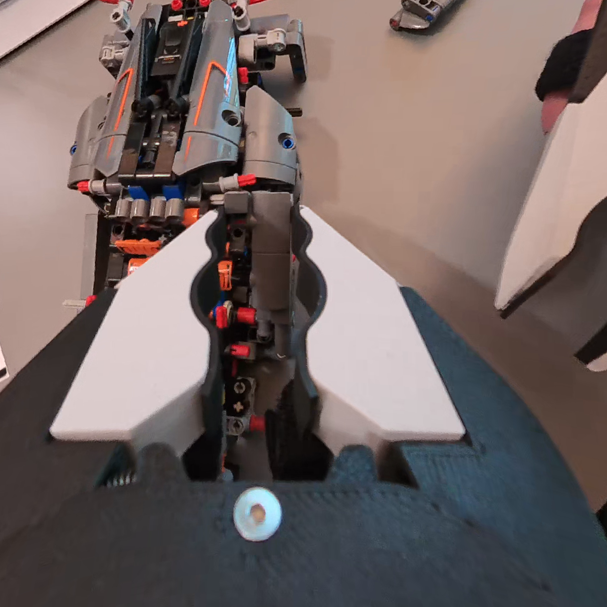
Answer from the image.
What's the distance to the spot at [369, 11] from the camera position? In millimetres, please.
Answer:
214 mm, roughly.
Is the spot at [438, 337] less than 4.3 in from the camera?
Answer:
Yes.
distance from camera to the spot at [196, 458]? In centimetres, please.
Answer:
Roughly 17.7 cm.
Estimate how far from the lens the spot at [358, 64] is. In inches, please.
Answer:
8.3 in or so.
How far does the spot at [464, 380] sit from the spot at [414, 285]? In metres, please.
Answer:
The distance is about 0.127 m.
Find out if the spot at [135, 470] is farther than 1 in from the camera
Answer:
Yes.
